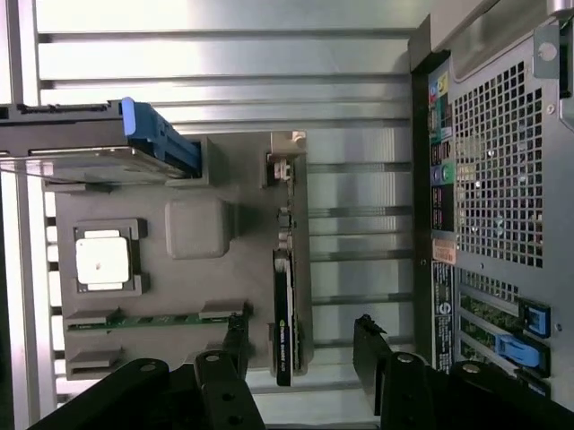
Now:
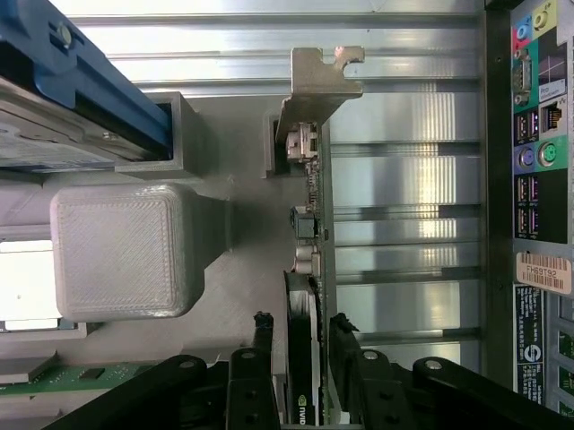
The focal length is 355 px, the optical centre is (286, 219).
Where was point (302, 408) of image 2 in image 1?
[282, 327]
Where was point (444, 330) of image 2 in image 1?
[388, 294]
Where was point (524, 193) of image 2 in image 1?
[436, 199]
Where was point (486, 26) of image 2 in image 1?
[412, 84]
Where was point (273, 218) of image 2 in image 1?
[267, 215]
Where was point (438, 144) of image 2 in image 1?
[382, 164]
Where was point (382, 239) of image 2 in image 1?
[343, 230]
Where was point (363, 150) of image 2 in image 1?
[331, 168]
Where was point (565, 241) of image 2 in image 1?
[453, 230]
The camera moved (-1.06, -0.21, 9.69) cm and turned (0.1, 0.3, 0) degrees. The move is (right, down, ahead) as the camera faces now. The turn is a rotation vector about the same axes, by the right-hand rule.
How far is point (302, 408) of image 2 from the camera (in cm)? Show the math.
Same point in image 1: (282, 327)
Lens distortion: small
With the camera's turn undone = (282, 327) rotated by (-0.1, -0.3, 0) degrees = (280, 328)
Parallax in y = 328 − 408 = -80 px
Pixels from centre = 328 − 219 = 109 px
Depth = (focal length × move down − pixels from centre × move ahead) / parallax = (355 × (-0.21) − 109 × 9.69) / (-80) = (-74.55 − 1056.21) / (-80) = -1130.76 / (-80) = 14.1 cm
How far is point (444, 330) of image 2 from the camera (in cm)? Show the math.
Same point in image 1: (388, 294)
Lens distortion: small
With the camera's turn undone = (388, 294) rotated by (-0.1, -0.3, 0) degrees = (386, 295)
Parallax in x = 386 − 444 = -58 px
Pixels from centre = 386 − 286 = 100 px
Depth = (focal length × move right − pixels from centre × move ahead) / parallax = (355 × (-1.06) − 100 × 9.69) / (-58) = (-376.3 − 969) / (-58) = -1345.3 / (-58) = 23.2 cm
